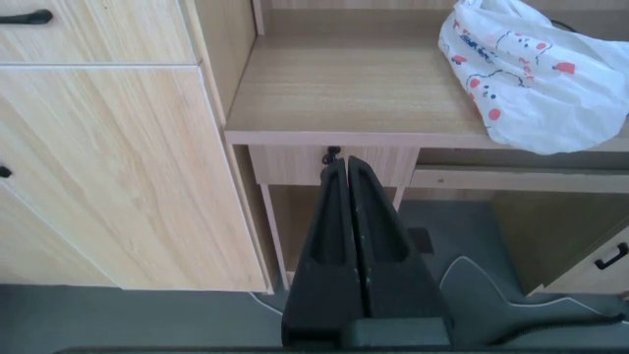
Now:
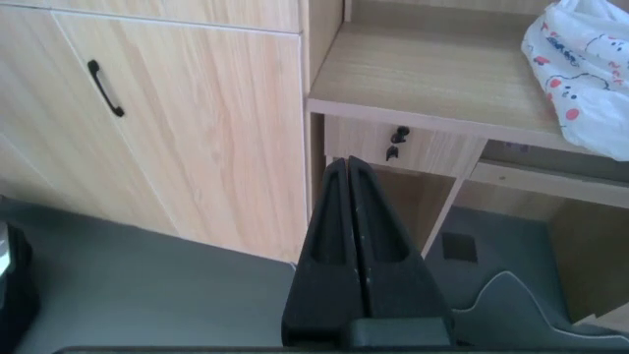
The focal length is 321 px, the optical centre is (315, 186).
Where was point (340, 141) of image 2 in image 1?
[270, 168]
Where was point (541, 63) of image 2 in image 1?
[458, 62]
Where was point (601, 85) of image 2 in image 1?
[516, 81]
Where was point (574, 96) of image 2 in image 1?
[493, 96]
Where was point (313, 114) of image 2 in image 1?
[235, 146]
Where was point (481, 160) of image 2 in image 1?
[417, 167]
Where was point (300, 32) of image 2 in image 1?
[198, 63]
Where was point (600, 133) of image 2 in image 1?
[521, 130]
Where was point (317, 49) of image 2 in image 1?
[227, 74]
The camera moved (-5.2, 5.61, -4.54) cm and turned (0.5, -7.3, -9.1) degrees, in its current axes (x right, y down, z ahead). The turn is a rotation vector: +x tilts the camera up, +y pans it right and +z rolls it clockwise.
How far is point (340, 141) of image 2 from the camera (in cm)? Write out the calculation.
In image 1: (270, 168)
Lens distortion: small
Corrected for the turn = (270, 168) rotated by (-0.5, 7.3, 9.1) degrees = (314, 167)
Shift in x = 314 - 340 = -26 px
Pixels from centre = 314 - 315 = -1 px
Depth = (focal length * move right - pixels from centre * move ahead) / shift = (321 * (-5.2) - (-1) * (-4.54)) / (-26) = (-1669.2 - 4.54) / (-26) = -1673.74 / (-26) = 64.4 cm
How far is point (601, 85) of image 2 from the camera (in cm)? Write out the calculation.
In image 1: (516, 81)
Lens distortion: small
Corrected for the turn = (516, 81) rotated by (-0.5, 7.3, 9.1) degrees = (593, 114)
Shift in y = 114 - 85 = 29 px
Pixels from centre = 114 - 186 = -72 px
Depth = (focal length * move down - pixels from centre * move ahead) / shift = (321 * 5.61 - (-72) * (-4.54)) / 29 = (1800.81 - 326.88) / 29 = 1473.93 / 29 = 50.8 cm
